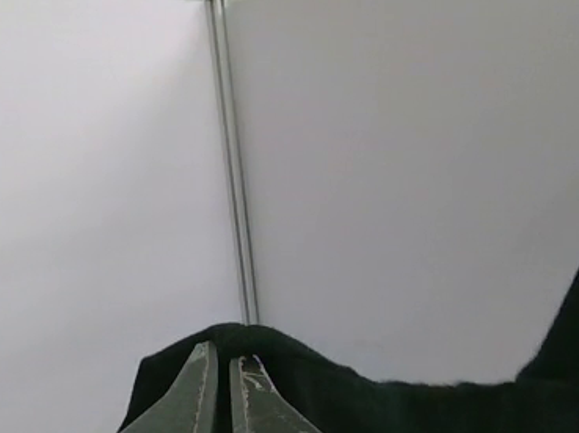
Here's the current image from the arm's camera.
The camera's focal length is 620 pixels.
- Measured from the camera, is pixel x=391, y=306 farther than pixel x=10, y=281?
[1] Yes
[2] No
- 1
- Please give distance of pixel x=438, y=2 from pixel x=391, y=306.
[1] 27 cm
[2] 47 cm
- 2
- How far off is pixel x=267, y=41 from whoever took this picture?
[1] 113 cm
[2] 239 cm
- 1
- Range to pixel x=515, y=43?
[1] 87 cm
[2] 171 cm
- 1
